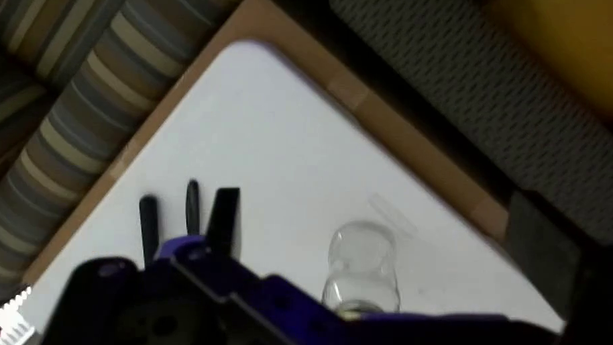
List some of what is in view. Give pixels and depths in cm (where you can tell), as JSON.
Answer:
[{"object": "jar", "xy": [363, 257], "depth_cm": 57.4}, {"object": "lid", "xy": [351, 314]}]

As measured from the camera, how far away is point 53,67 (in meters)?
0.827

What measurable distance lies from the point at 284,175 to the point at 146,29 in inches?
10.74

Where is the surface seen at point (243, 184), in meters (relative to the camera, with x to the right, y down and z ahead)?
(-0.085, 0.015, 0.654)

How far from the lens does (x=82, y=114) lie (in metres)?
0.696

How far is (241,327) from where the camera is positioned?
0.092 metres

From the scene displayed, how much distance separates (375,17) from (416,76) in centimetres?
9.5

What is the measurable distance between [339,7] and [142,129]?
12.50 inches

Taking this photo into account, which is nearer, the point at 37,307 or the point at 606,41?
the point at 606,41

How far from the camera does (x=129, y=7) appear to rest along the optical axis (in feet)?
2.147

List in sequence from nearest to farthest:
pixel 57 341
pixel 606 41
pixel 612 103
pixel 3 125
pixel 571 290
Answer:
pixel 57 341 < pixel 571 290 < pixel 606 41 < pixel 612 103 < pixel 3 125

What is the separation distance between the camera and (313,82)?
614 millimetres

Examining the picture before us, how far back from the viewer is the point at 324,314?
0.090 metres

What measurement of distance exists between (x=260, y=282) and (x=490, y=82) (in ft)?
2.011

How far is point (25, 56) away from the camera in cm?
82.6

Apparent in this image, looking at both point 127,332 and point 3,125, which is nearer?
point 127,332

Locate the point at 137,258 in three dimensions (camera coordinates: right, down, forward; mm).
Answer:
(-247, 125, 717)

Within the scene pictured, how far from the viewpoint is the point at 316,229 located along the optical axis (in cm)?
66.2
